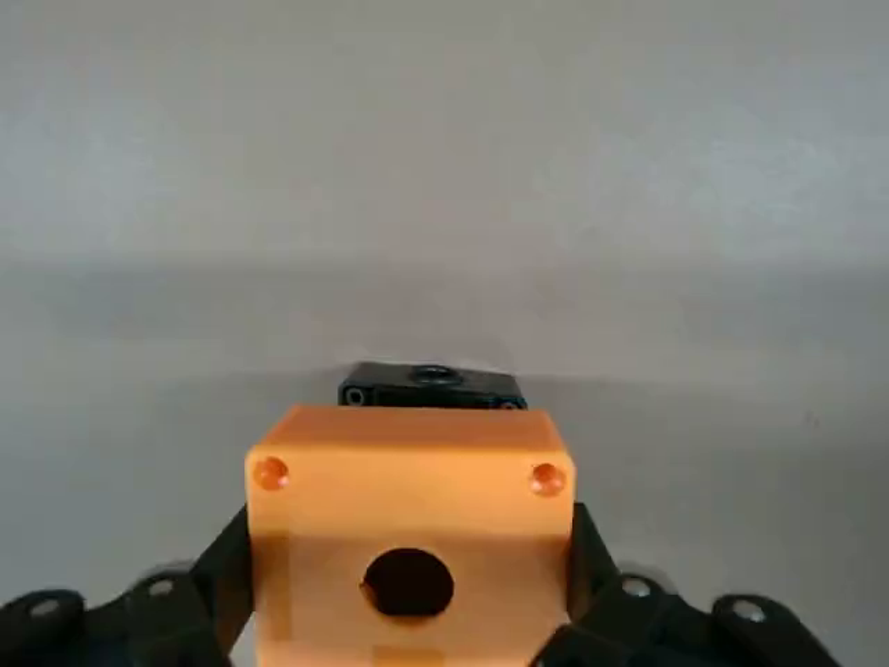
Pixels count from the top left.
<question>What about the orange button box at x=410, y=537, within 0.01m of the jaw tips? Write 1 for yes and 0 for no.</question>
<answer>0</answer>
